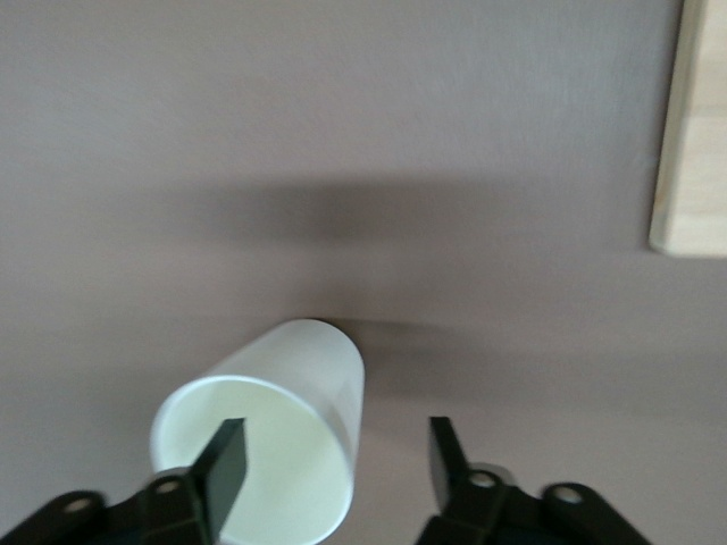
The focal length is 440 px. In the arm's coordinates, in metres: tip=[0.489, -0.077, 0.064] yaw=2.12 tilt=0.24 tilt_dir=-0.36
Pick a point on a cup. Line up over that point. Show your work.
Cup: pixel (293, 383)
Going straight down, the gripper lands at: (340, 427)
Offset right in the image ≈ -0.014 m
Offset up in the image ≈ 0.023 m
Image right, in the arm's axes = (cos(yaw), sin(yaw)) = (cos(2.12), sin(2.12)) = (-0.522, 0.853)
Image up, in the arm's axes = (-sin(yaw), cos(yaw)) = (-0.853, -0.522)
Move = offset right × image right + offset up × image up = -0.014 × (-0.522, 0.853) + 0.023 × (-0.853, -0.522) = (-0.012, -0.024) m
Goal = tip + move = (0.489, -0.077) + (-0.012, -0.024) = (0.477, -0.101) m
Length of the move = √((-0.012)² + (-0.024)²) = 0.027 m
Already lined up (within 0.02 m)? 0.027 ≥ 0.02, so no
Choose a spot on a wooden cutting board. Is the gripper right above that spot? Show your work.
Wooden cutting board: pixel (690, 203)
Going straight down, the gripper lands at: (340, 427)
Offset right in the image ≈ 0.134 m
Offset up in the image ≈ 0.081 m
Image right, in the arm's axes = (cos(yaw), sin(yaw)) = (cos(2.12), sin(2.12)) = (-0.522, 0.853)
Image up, in the arm's axes = (-sin(yaw), cos(yaw)) = (-0.853, -0.522)
Move = offset right × image right + offset up × image up = 0.134 × (-0.522, 0.853) + 0.081 × (-0.853, -0.522) = (-0.139, 0.072) m
Goal = tip + move = (0.489, -0.077) + (-0.139, 0.072) = (0.350, -0.005) m
Length of the move = √((-0.139)² + 0.072²) = 0.157 m
Lined up (within 0.02 m)? 0.157 ≥ 0.02, so no
